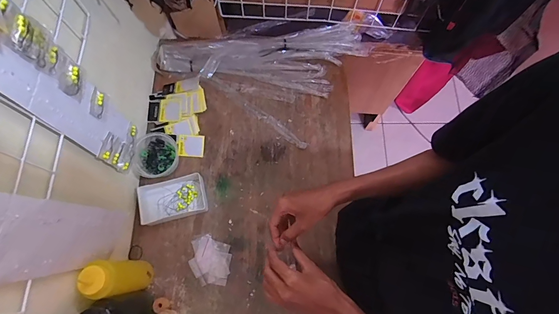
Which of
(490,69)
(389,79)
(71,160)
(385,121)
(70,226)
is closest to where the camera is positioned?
(70,226)

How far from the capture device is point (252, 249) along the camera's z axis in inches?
26.97

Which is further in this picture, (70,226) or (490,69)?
(490,69)

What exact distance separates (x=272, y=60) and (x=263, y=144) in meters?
0.219

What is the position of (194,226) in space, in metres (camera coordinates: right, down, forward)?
(-0.185, 0.152, 0.695)

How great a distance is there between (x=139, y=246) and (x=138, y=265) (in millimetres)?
53

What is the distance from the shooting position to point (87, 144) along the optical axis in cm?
50.9

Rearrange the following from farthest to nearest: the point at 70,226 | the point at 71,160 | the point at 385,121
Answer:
the point at 385,121
the point at 71,160
the point at 70,226

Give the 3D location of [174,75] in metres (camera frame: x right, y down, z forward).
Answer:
(-0.264, -0.205, 0.802)

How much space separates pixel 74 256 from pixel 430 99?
1.561 meters

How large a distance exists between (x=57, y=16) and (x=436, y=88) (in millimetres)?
1573

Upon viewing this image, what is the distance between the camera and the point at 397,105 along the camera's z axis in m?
1.534

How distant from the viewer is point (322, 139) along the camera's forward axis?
0.765 metres

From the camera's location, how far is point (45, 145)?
17.46 inches

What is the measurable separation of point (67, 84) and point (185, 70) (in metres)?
0.378

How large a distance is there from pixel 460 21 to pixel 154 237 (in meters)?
0.902

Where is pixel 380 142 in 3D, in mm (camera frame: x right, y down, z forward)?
(475, -69, 1497)

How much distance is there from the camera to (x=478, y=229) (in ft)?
0.979

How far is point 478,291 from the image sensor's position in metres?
0.287

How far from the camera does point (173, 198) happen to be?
72.3 centimetres

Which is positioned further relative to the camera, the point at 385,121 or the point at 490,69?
the point at 385,121

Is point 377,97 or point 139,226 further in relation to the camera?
point 377,97

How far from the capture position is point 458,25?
0.818 m
